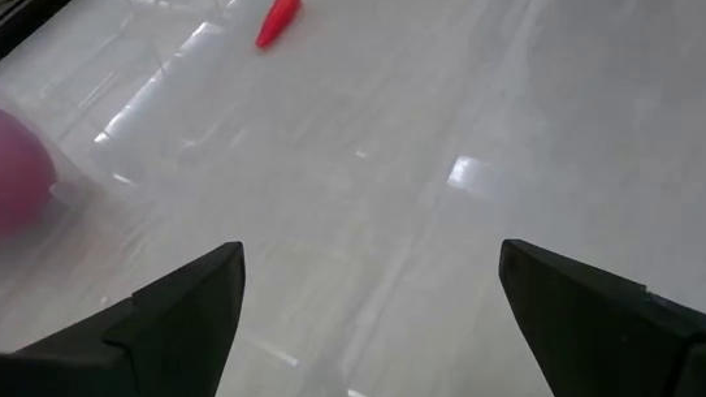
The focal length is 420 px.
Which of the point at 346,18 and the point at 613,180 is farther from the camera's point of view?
the point at 346,18

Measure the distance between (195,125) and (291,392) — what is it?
0.169m

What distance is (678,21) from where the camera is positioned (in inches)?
9.88

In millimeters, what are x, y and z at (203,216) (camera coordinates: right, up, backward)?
(-80, -10, -222)

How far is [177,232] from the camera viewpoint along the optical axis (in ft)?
0.719

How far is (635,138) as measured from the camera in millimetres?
214

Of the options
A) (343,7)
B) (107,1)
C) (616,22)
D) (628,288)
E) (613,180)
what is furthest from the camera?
(107,1)

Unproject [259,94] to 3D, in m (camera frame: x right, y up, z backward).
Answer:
(-0.060, 0.066, -0.265)

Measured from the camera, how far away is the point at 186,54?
29.6 cm

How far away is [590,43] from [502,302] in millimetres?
170

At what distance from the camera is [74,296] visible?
8.13 inches

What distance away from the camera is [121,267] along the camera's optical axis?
0.212m

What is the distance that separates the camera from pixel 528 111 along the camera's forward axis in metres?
0.231

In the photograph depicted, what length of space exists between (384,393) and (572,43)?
22.2 cm

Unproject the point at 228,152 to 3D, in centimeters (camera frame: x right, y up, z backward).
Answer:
(-7.3, 2.7, -24.3)

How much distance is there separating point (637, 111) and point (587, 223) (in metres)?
0.075

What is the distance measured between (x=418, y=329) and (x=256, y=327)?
71 mm

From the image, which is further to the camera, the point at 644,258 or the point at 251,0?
the point at 251,0

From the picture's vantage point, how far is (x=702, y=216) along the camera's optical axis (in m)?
0.190

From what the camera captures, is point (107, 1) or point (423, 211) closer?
point (423, 211)

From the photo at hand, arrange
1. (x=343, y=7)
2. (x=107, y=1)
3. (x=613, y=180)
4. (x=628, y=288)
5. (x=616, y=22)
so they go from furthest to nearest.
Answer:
(x=107, y=1), (x=343, y=7), (x=616, y=22), (x=613, y=180), (x=628, y=288)

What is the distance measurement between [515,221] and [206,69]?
0.220 metres

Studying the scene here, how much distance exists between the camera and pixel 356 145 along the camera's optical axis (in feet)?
0.770
